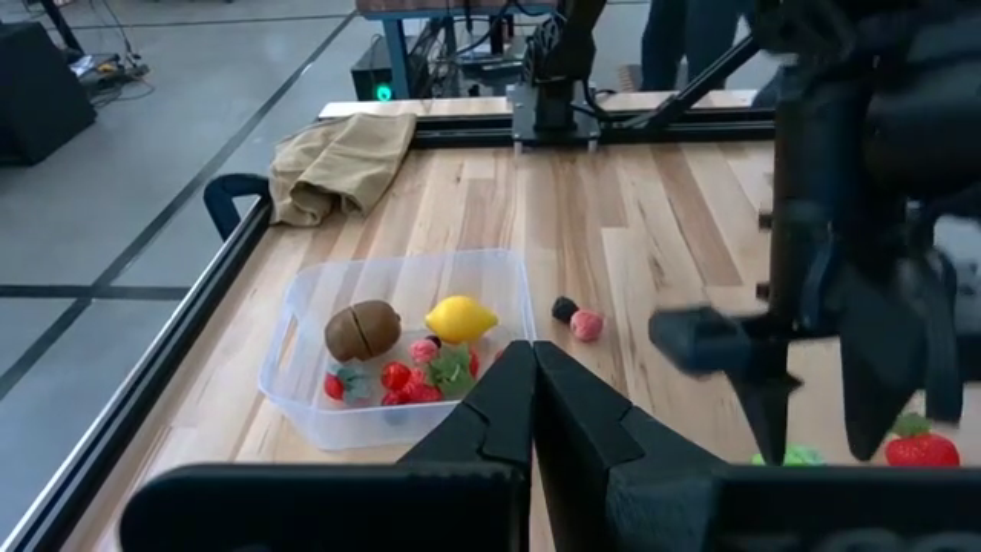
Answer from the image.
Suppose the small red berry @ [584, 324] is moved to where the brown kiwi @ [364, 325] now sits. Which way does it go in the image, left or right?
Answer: Left
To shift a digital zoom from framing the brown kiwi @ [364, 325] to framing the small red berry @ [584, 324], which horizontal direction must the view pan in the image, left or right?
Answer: Right
